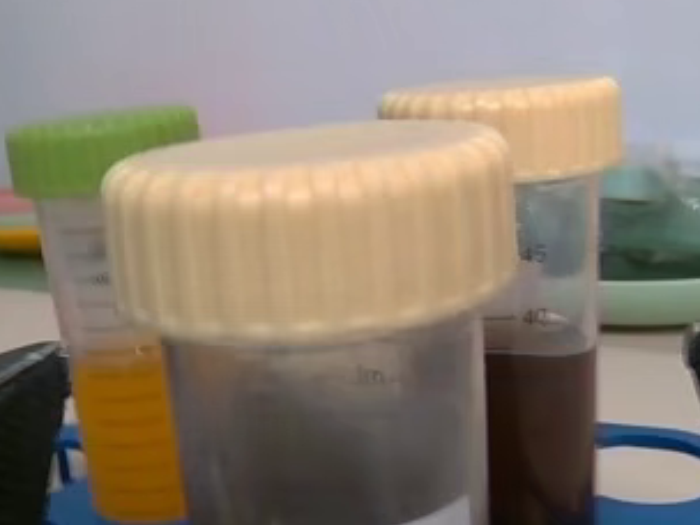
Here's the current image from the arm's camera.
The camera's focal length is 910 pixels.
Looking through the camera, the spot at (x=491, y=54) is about 58.4 cm away.
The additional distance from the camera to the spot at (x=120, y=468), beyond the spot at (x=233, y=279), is 9.8 cm.
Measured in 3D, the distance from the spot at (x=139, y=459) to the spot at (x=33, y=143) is 5.9 cm.
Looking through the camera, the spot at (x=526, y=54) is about 57.1 cm away.
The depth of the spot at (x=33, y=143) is 14.8 cm.
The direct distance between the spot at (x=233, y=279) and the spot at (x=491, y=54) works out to 54.5 cm.
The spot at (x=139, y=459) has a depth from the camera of 16.2 cm.
